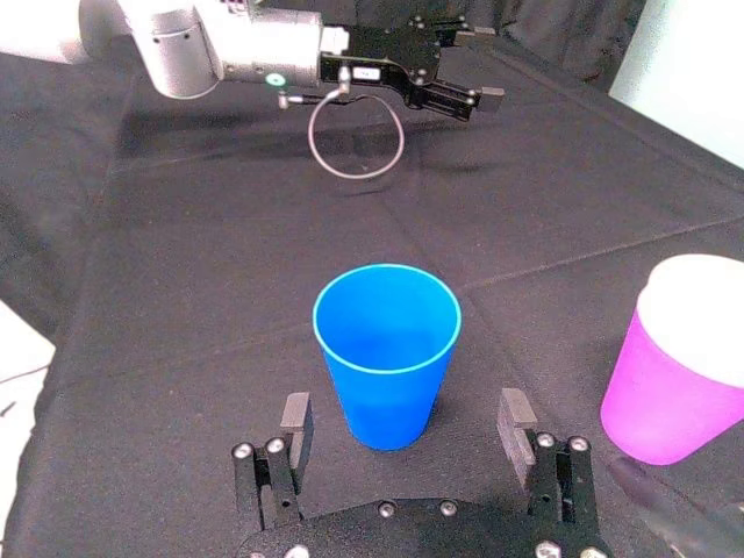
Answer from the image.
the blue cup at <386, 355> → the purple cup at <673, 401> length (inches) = 5
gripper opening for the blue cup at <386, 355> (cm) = 6
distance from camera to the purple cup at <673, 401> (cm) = 19
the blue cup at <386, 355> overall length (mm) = 88
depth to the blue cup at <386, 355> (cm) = 25
